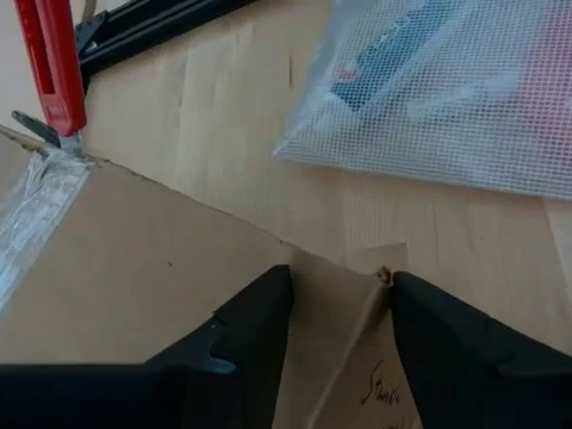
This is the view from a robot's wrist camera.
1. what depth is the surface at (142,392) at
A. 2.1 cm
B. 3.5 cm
B
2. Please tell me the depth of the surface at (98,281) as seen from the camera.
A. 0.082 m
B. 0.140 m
B
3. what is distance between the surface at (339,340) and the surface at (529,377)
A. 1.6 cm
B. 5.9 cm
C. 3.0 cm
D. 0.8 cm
B
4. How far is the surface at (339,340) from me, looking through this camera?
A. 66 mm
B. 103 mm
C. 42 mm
B
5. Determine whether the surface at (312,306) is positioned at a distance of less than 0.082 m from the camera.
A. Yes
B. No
B
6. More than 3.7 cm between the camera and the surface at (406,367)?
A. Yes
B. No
A
